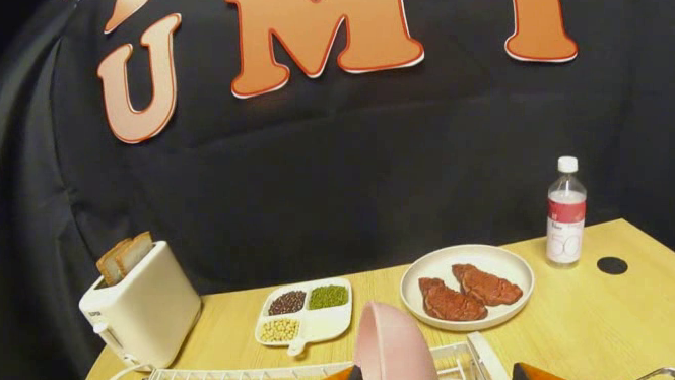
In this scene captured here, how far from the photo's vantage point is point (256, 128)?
61.8 cm

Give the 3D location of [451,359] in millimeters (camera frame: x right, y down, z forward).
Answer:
(114, 209, 300)

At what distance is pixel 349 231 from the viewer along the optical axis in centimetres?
64.9

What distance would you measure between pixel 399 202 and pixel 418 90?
24.0cm

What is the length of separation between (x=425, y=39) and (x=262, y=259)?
0.591m

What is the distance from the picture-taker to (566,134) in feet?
1.725

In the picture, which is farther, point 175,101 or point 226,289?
point 226,289

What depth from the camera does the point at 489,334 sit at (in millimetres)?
333

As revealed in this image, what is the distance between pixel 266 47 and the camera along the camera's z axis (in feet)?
1.846

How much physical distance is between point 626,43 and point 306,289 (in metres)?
0.847

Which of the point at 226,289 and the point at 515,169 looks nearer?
the point at 515,169

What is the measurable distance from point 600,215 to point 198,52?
0.943 metres

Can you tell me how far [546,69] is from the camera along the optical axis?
49.7 centimetres

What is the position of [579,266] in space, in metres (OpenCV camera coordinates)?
(0.370, 0.130, 0.403)

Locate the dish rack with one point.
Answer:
(476, 364)

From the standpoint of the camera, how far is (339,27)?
1.755 feet

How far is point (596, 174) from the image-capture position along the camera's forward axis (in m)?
0.535

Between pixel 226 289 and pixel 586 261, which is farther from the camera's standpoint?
pixel 226 289
